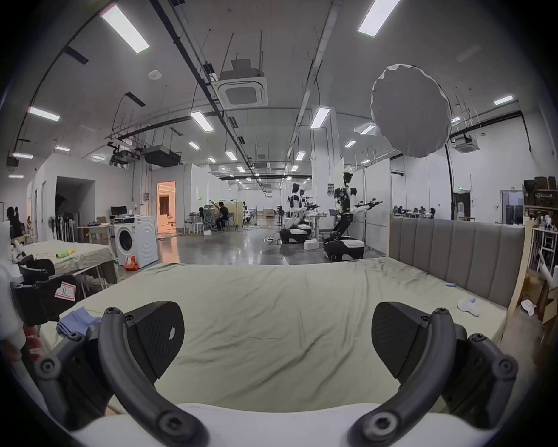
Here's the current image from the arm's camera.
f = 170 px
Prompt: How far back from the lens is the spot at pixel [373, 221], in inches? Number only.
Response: 127.6

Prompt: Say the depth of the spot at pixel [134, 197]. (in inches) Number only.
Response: 236.6

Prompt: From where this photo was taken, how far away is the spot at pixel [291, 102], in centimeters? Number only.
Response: 584.7

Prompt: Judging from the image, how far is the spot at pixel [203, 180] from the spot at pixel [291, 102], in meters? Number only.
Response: 5.637

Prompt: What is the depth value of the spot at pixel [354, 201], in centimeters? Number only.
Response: 266.5

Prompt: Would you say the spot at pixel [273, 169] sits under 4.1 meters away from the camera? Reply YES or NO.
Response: NO

